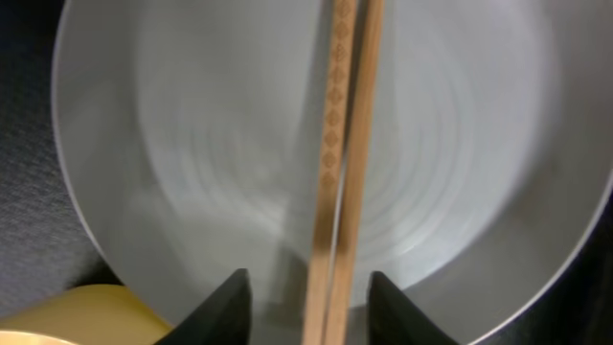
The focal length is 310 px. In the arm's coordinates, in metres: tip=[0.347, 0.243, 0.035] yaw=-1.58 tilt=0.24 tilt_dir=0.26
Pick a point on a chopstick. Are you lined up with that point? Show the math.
Chopstick: pixel (332, 330)
Where the gripper would land: (306, 258)
Gap right in the picture ≈ 0.010 m
Gap up in the picture ≈ -0.027 m
Picture right, in the arm's axes = (cos(yaw), sin(yaw)) = (cos(-1.58), sin(-1.58)) = (-0.009, -1.000)
Picture up, in the arm's axes = (-sin(yaw), cos(yaw)) = (1.000, -0.009)
Move = gap right × picture right + gap up × picture up = 0.010 × (-0.009, -1.000) + (-0.027) × (1.000, -0.009) = (-0.027, -0.010) m
New position = tip + move = (0.347, 0.243) + (-0.027, -0.010) = (0.320, 0.233) m
Distance to move = √((-0.027)² + (-0.010)²) = 0.029 m
Lined up (within 0.02 m)? 0.029 ≥ 0.02, so no
